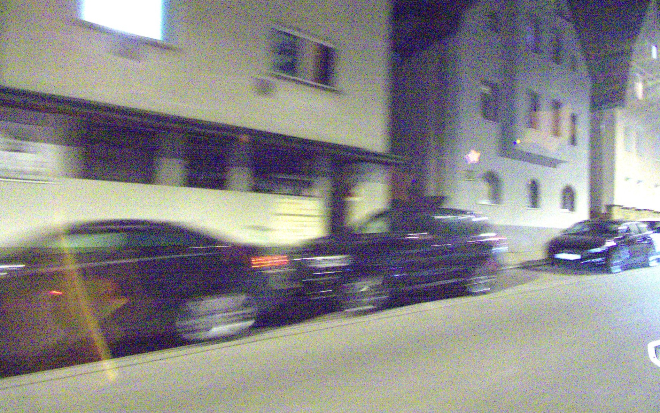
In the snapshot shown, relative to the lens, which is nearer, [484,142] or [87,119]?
[87,119]

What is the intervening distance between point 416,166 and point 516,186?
4.23 m

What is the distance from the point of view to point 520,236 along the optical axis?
14.1 m

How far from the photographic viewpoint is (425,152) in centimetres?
1343

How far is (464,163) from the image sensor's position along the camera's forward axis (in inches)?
487

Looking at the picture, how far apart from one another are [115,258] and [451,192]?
10.9m

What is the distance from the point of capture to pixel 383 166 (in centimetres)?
1051

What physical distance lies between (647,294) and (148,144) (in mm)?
13714

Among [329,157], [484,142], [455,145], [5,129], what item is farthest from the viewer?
[484,142]

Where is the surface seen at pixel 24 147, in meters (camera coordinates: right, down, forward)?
(-5.54, -1.02, 6.27)

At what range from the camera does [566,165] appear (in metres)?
16.1

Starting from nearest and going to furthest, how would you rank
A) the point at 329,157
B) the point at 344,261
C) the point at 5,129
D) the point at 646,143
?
the point at 344,261 < the point at 5,129 < the point at 329,157 < the point at 646,143

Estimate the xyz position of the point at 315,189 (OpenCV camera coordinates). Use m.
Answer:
(-0.40, -0.45, 9.40)

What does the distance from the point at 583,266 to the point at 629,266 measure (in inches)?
53.7

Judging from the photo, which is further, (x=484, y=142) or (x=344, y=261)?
(x=484, y=142)

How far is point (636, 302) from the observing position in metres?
5.98

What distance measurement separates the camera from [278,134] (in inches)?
348

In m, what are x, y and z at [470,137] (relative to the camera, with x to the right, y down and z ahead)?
(5.14, -2.42, 12.56)

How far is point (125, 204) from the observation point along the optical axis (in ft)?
23.2

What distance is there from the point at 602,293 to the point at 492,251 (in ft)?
7.16

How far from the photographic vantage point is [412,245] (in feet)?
19.3

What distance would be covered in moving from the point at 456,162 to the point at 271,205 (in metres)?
7.09

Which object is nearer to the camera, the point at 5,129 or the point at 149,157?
the point at 5,129
